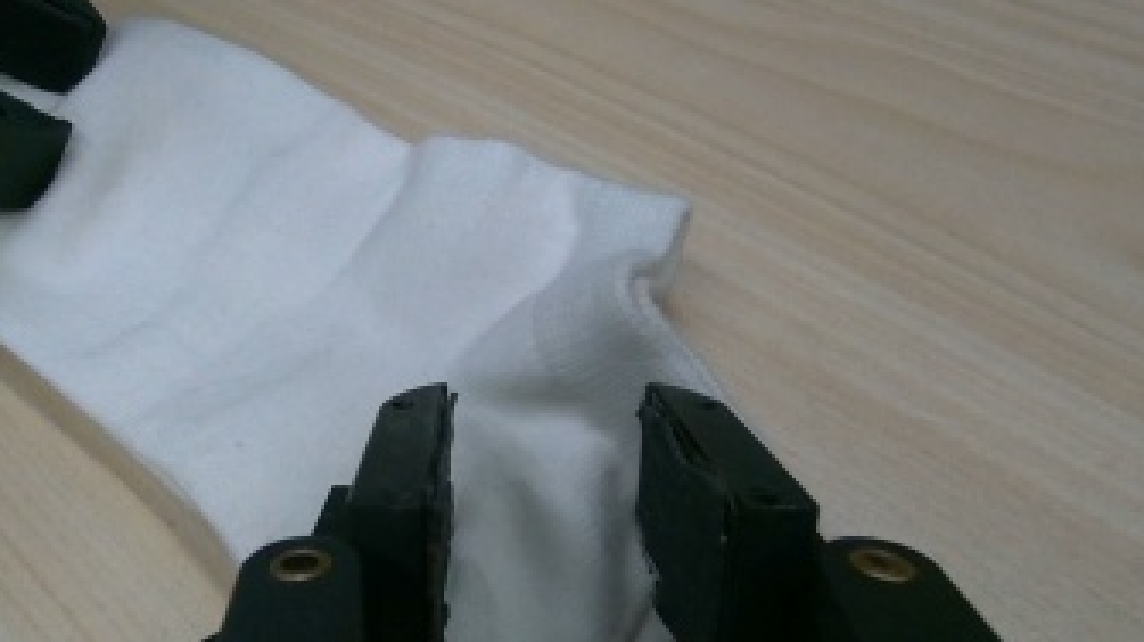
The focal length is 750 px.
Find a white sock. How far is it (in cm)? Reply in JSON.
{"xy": [264, 268], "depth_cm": 13.4}
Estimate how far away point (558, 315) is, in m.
0.10
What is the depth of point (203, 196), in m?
0.15
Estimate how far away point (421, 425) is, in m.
0.08
